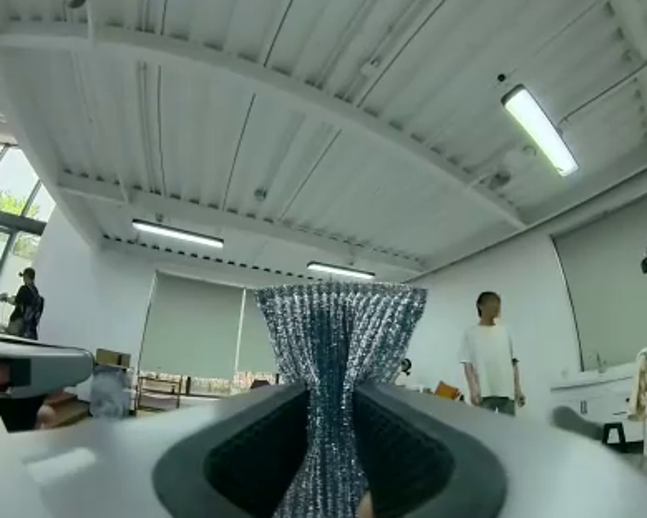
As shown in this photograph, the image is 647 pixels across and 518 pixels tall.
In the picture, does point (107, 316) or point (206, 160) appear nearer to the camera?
point (206, 160)

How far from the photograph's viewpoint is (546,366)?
2.270 meters

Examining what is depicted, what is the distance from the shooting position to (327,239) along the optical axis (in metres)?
3.535

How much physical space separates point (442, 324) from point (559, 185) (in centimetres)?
265.3

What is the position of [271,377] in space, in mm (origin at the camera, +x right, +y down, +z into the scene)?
(-1029, 2307, 4574)

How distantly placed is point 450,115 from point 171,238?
407.6 centimetres

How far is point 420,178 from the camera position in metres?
2.369

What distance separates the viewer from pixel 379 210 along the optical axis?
9.548ft

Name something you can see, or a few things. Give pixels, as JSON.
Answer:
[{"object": "silvery mesh scrubber", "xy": [337, 349]}]

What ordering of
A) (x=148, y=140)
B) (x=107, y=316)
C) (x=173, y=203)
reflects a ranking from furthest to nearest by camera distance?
(x=107, y=316) → (x=173, y=203) → (x=148, y=140)

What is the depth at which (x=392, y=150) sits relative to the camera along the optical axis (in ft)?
5.880

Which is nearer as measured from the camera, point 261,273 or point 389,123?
point 389,123

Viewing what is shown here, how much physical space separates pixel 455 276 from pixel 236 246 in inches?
141.69

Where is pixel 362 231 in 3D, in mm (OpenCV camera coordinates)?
(532, -376, 3392)

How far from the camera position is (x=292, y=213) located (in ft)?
9.954

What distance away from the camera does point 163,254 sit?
13.723 feet

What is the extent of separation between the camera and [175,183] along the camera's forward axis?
2475 mm

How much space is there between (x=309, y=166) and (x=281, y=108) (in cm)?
65.5
